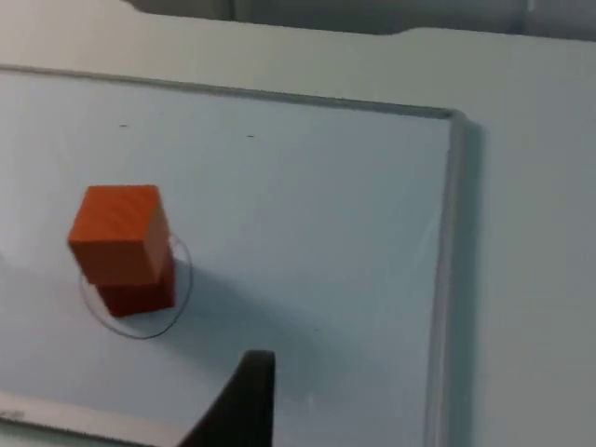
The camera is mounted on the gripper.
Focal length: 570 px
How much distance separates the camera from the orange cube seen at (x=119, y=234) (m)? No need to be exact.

0.37 meters

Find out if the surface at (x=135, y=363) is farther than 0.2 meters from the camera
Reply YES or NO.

YES

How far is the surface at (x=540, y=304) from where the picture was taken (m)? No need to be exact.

0.44 meters

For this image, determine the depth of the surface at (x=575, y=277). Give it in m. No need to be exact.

0.46 meters

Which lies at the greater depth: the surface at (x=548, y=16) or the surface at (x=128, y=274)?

the surface at (x=548, y=16)

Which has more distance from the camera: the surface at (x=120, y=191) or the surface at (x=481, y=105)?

the surface at (x=481, y=105)

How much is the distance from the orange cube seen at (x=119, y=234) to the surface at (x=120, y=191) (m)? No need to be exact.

0.04 meters

